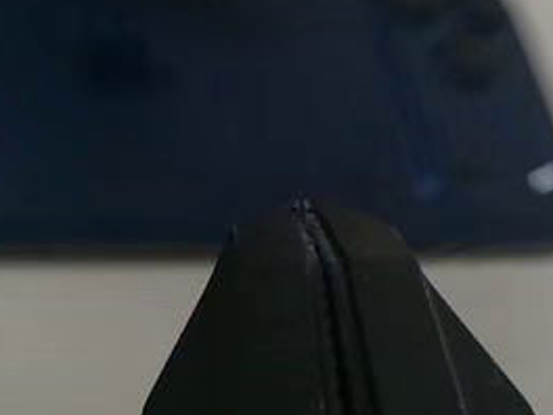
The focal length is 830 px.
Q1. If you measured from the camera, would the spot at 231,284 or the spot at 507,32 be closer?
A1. spot at 231,284

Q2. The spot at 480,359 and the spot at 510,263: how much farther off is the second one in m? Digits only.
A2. 0.126

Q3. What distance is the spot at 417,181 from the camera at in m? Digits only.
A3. 0.187

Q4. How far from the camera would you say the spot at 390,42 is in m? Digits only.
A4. 0.203

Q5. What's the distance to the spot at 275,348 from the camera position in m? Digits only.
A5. 0.068

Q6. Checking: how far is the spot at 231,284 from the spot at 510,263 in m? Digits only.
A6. 0.135

